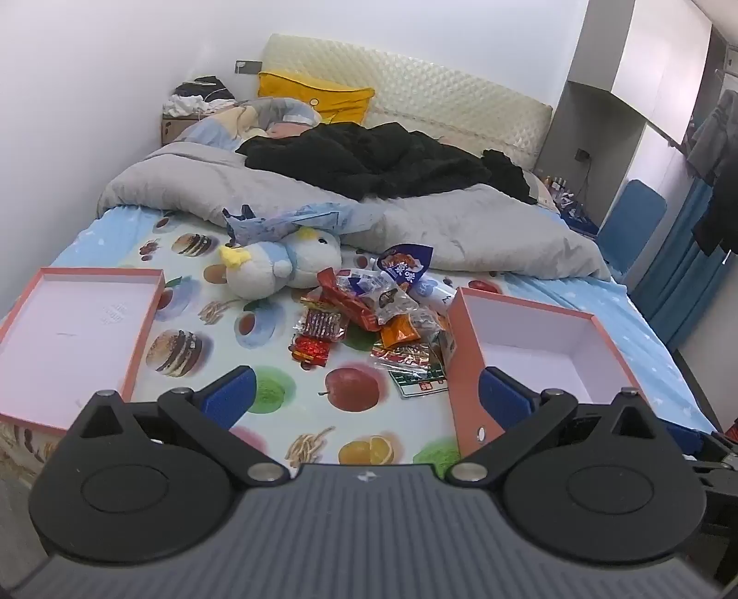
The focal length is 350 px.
> Which one's nearer, the plush toy at x=257, y=269 or the blue packet at x=406, y=263?
The plush toy, by the look of it.
> will need to grip the blue packet at x=406, y=263, how wide is it
I'd say 8.0 cm.
> Say the depth of the pink-rimmed box at x=547, y=346.
The pink-rimmed box at x=547, y=346 sits about 67.2 cm away.
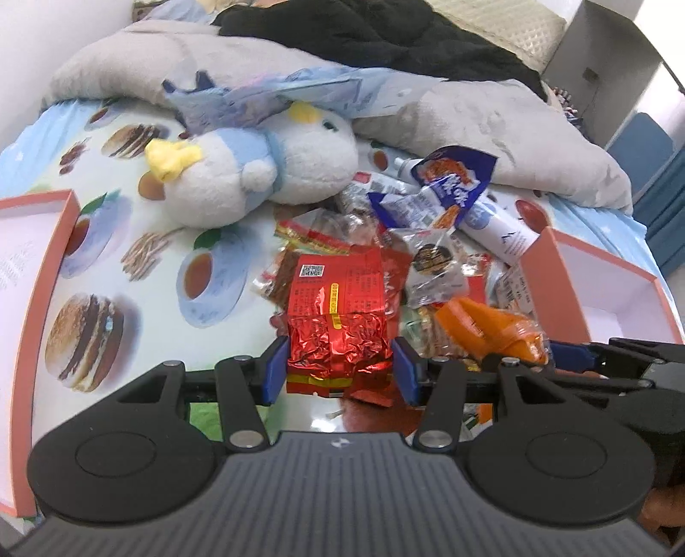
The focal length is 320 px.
> Which one's nearer, the red foil snack at x=336, y=306 or the pink-rimmed box at x=572, y=302?
The red foil snack, by the look of it.
> Say the depth of the bed sheet at x=234, y=329.
The bed sheet at x=234, y=329 sits about 27.3 cm away.
